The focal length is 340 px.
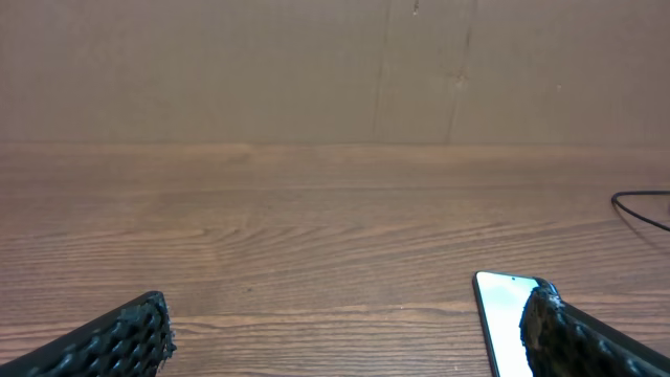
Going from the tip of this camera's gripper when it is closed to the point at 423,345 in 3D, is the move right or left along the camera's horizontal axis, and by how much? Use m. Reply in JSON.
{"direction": "right", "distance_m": 0.073}

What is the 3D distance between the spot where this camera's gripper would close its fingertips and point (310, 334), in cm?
20.5

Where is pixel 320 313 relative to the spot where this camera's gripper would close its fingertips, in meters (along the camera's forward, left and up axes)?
(0.203, 0.012, -0.075)

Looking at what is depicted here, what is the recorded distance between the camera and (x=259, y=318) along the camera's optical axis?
0.29 m

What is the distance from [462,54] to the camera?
1.876 ft

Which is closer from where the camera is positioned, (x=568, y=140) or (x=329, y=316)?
(x=329, y=316)

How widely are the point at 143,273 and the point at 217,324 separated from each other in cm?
10.2

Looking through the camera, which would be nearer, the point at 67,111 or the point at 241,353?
the point at 241,353

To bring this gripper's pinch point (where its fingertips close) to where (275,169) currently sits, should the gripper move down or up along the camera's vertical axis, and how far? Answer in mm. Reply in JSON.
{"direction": "up", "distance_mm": 65}

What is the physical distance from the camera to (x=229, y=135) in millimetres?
597

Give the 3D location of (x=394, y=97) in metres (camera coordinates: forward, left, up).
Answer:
(0.595, -0.102, 0.160)

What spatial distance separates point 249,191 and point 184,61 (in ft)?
0.81

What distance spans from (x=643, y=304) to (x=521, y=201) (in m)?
0.18

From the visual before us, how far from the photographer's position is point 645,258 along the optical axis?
383 millimetres

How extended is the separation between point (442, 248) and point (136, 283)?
1.031 ft

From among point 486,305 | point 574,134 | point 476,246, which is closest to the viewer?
point 486,305

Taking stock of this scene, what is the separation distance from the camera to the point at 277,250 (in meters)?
0.36

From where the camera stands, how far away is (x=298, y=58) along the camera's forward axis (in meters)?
0.55

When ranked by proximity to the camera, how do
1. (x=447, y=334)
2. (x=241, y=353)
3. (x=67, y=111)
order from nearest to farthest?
(x=241, y=353)
(x=447, y=334)
(x=67, y=111)

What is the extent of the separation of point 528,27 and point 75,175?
29.07 inches

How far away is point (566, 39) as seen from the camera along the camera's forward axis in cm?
57.5

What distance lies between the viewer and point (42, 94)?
1.755 feet

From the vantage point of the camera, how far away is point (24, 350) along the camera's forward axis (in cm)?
25.6

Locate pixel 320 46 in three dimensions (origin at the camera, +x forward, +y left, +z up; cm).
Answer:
(54.4, 2.4, 22.9)

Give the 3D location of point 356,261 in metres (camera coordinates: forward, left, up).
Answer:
(0.358, -0.022, -0.075)

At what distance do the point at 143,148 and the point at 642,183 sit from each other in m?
0.82

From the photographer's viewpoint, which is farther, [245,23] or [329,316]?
[245,23]
